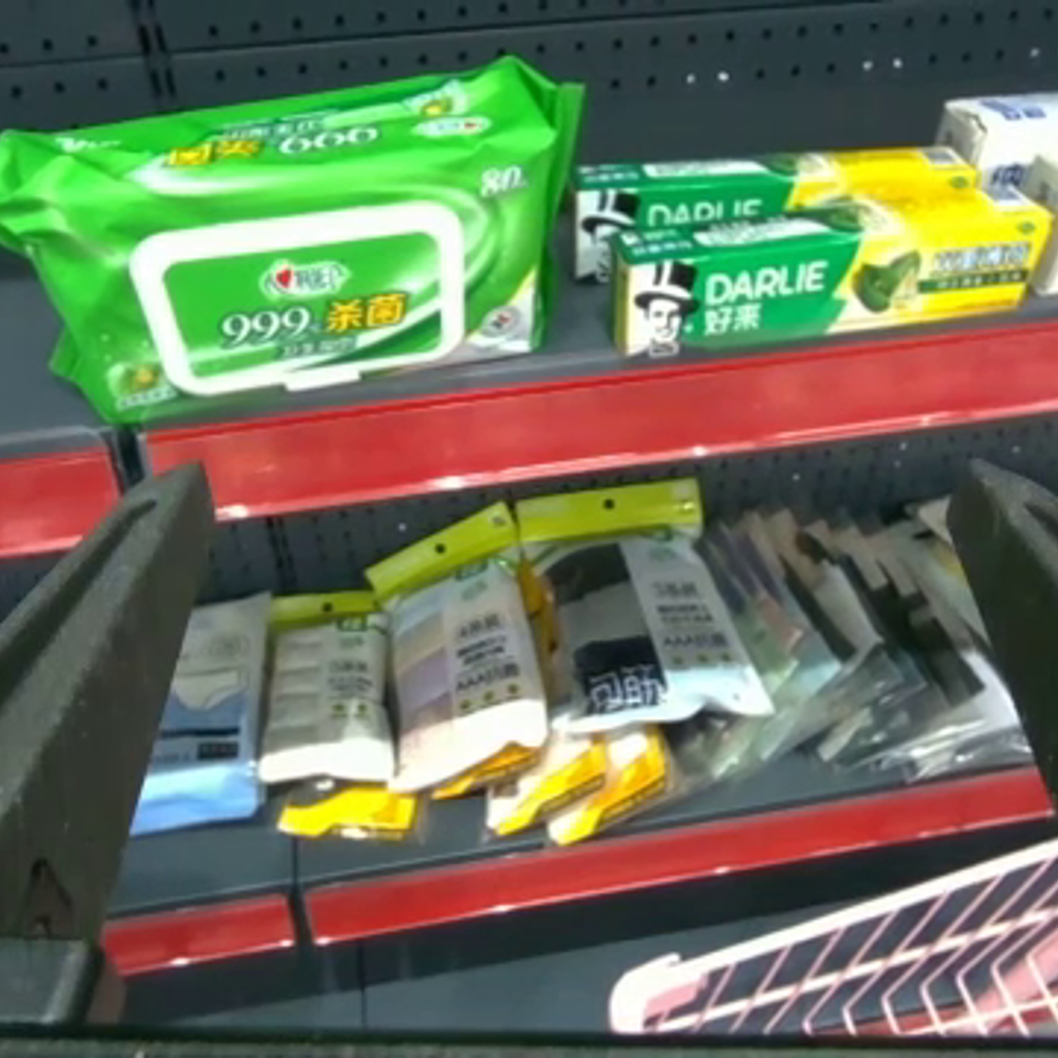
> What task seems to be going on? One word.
Picking
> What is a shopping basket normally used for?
It is used for carrying items while shopping.
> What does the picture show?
A gripper's two dark fingers reach toward store shelves with red edges, holding packaged goods and boxes, with part of a pink basket below.
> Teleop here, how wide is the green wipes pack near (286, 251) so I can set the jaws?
110 millimetres
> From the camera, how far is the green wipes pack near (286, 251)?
349 millimetres
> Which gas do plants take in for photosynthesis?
Carbon dioxide
